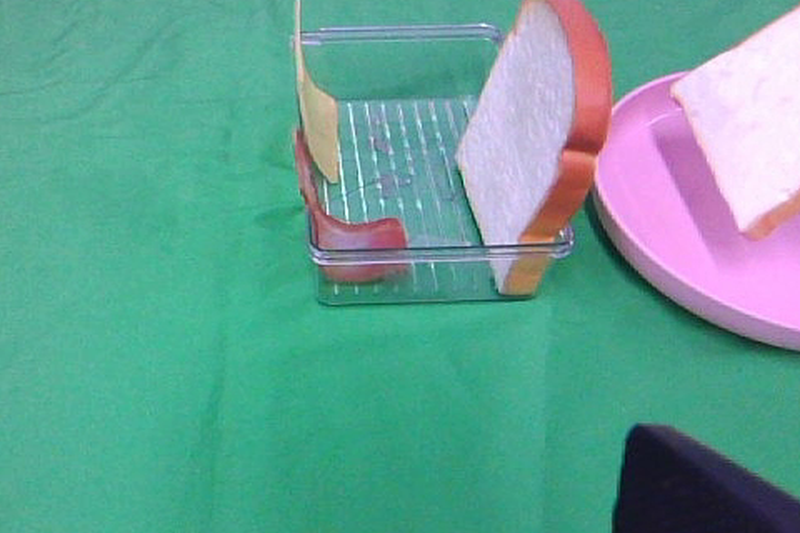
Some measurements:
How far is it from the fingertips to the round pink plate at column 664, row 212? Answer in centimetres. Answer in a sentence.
The straight-line distance between the gripper tips and the round pink plate is 43.0 cm.
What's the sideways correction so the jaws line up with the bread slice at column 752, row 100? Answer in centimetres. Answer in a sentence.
The horizontal offset in the image from the tool tip to the bread slice at column 752, row 100 is 25.9 cm to the right.
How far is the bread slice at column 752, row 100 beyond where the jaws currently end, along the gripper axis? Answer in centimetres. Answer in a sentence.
In the gripper's forward direction, the gap from the tips to the bread slice at column 752, row 100 measures 35.2 cm.
